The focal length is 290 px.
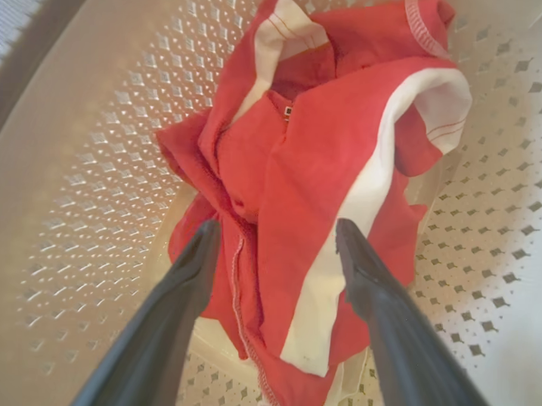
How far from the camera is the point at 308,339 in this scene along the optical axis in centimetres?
12.6

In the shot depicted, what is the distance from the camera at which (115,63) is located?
0.142 meters

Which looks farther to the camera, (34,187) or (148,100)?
(148,100)

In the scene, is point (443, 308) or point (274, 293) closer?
point (274, 293)

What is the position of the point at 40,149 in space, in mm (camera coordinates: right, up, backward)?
(-103, 24, -133)

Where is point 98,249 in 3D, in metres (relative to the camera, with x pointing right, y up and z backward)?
(-0.111, -0.030, -0.193)

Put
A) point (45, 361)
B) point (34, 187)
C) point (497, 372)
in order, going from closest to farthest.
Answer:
point (497, 372), point (34, 187), point (45, 361)

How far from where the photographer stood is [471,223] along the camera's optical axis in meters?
0.164

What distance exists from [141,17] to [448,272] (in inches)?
8.50

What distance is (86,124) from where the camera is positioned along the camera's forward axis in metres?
0.147

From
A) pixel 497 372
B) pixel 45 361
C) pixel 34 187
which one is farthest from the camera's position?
pixel 45 361

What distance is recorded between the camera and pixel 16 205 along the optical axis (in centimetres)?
13.4

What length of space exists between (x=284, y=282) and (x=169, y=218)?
14.3cm

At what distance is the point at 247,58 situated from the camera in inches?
6.06

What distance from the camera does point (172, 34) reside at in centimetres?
15.6

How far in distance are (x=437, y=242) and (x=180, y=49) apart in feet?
0.656

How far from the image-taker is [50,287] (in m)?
0.168

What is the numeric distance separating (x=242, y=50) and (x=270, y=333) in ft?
0.466

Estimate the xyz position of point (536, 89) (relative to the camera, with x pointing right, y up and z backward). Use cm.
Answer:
(12.4, 5.3, -12.4)

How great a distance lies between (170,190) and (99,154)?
6.9cm

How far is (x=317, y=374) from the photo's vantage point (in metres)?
0.134

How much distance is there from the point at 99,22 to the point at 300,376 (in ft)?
0.591

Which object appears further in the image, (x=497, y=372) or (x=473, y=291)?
(x=473, y=291)
